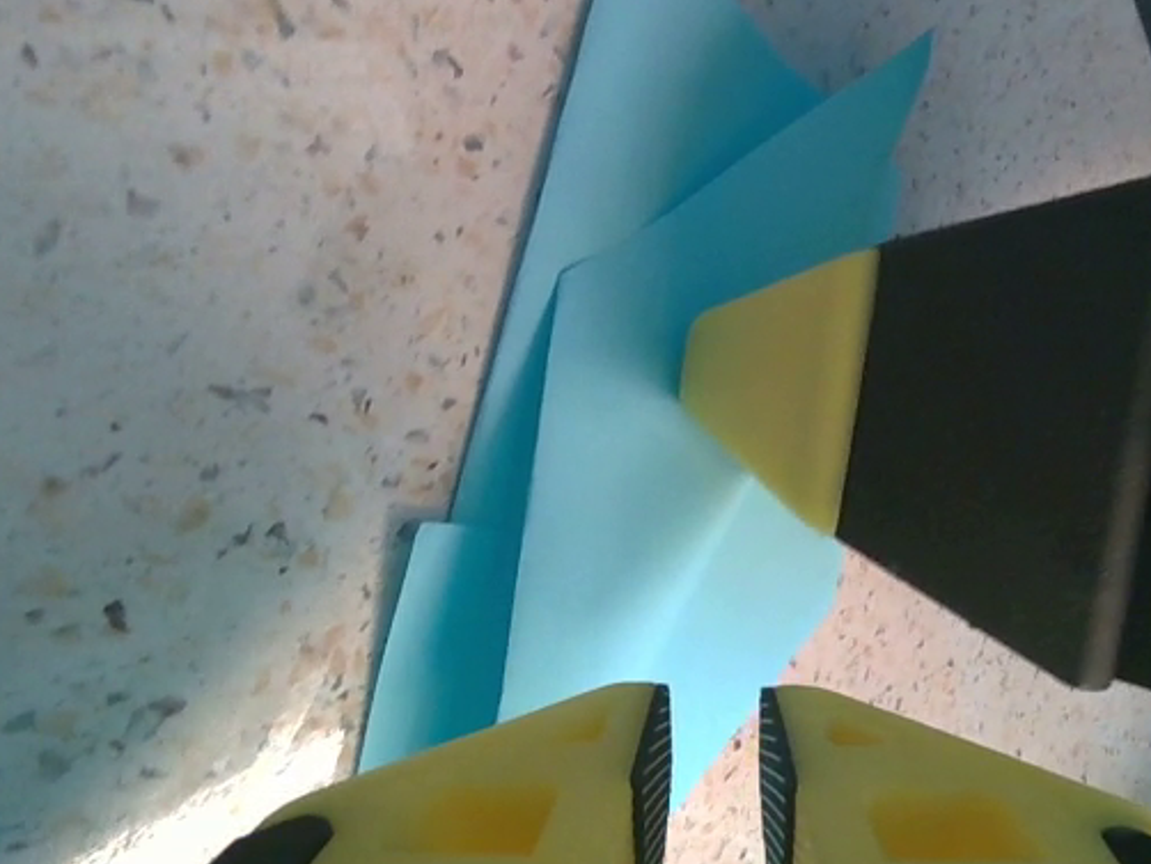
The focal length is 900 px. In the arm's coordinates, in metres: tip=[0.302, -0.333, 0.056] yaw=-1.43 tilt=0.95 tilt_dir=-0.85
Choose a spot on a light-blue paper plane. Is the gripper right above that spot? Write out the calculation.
Light-blue paper plane: at (604, 553)
Spot straight below the gripper: (465, 641)
Error right in the picture ≈ 0.024 m
Error up in the picture ≈ 0.009 m
Picture right, in the arm's axes = (cos(yaw), sin(yaw)) = (cos(-1.43), sin(-1.43)) = (0.140, -0.990)
Picture up, in the arm's axes = (-sin(yaw), cos(yaw)) = (0.990, 0.140)
Move = error right × picture right + error up × picture up = 0.024 × (0.140, -0.990) + 0.009 × (0.990, 0.140) = (0.012, -0.022) m
New position = tip + move = (0.302, -0.333) + (0.012, -0.022) = (0.314, -0.355) m
Distance to move = √(0.012² + (-0.022)²) = 0.025 m
Lined up (within 0.02 m)? 0.025 ≥ 0.02, so no
